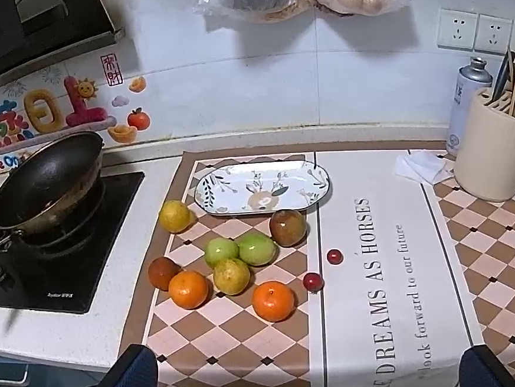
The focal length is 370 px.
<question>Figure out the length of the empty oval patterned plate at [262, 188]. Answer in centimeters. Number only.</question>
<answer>28.6</answer>
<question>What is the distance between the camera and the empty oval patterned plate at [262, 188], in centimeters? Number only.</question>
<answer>76.5</answer>
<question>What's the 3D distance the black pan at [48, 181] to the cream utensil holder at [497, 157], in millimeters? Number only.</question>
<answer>1020</answer>
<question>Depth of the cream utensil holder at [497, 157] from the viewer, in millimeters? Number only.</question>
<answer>641</answer>
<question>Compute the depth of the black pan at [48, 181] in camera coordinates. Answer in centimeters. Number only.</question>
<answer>72.8</answer>
